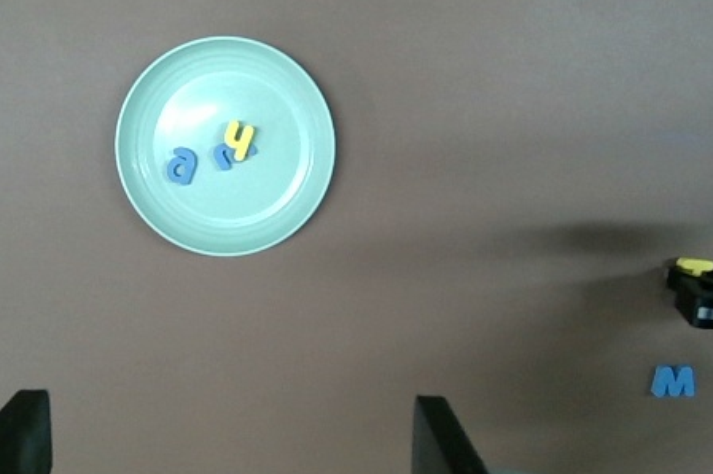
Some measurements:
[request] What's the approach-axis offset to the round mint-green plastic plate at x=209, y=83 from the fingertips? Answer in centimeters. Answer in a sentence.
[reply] Projected onto the approach axis, the distance from the fingertips to the round mint-green plastic plate at x=209, y=83 comes to 41.9 cm.
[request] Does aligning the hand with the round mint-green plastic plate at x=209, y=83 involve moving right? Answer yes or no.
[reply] no
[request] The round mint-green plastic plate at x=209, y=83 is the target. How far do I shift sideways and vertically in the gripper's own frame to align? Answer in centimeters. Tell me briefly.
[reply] Shift 4.9 cm to the left and 12.7 cm up.
